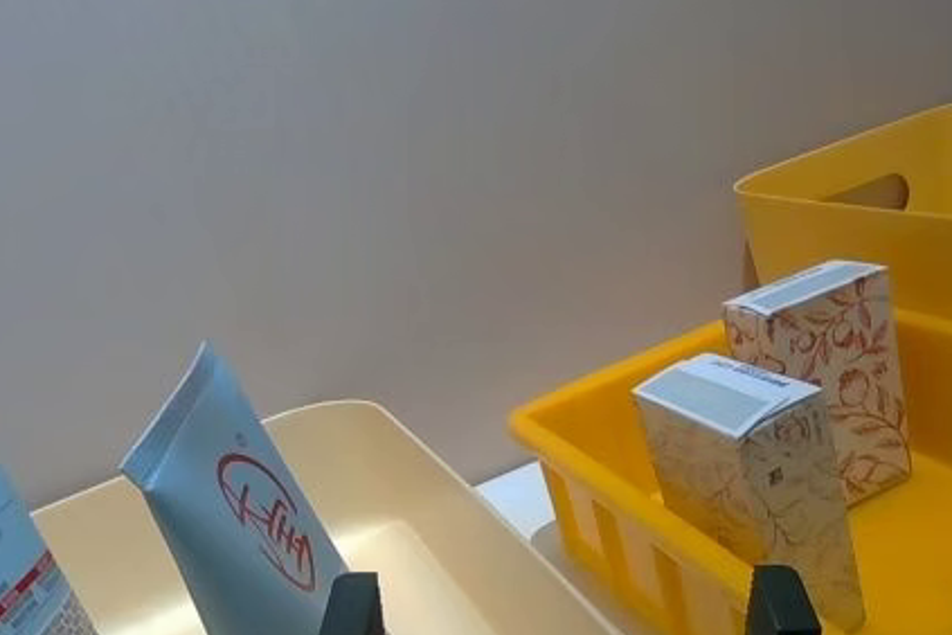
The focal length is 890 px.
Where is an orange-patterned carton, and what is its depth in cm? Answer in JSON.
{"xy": [820, 325], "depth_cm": 35.9}
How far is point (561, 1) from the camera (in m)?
0.450
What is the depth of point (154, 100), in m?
0.399
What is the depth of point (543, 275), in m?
0.494
